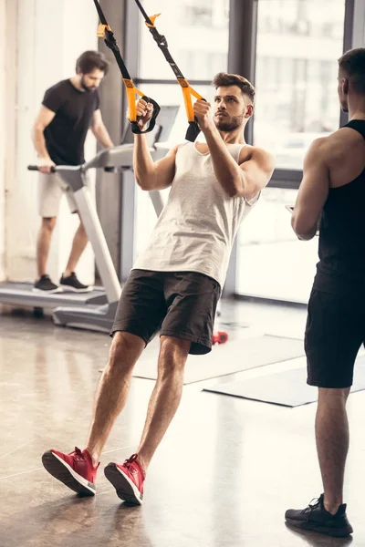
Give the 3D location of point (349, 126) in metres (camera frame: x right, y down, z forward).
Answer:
(0.48, -0.43, 3.88)

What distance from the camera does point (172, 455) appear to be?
16.8 feet

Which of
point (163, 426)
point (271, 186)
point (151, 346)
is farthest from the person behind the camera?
point (271, 186)

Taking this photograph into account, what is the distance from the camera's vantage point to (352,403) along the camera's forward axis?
6.28 m

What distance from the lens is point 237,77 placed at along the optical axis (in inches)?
192

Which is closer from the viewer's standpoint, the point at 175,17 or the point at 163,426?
the point at 163,426

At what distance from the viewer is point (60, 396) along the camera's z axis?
6.29 m

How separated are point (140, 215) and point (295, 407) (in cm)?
535

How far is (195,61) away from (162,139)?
7.52ft

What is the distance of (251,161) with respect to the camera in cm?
480

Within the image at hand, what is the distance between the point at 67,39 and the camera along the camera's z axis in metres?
9.85

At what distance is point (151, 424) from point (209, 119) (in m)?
1.03

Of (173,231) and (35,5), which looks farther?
(35,5)

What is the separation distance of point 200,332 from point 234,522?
65cm

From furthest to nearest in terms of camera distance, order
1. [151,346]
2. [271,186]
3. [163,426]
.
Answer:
[271,186], [151,346], [163,426]

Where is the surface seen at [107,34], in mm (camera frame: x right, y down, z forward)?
(-263, -838, 4692)

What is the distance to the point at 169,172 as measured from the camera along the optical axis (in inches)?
193

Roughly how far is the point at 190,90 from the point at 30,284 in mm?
5359

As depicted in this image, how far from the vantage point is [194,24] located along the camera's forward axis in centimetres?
1042

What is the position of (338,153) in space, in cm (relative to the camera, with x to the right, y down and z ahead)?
(45, -34, 381)

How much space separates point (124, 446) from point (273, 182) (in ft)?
15.9

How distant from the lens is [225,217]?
186 inches

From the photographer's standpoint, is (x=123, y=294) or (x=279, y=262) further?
(x=279, y=262)
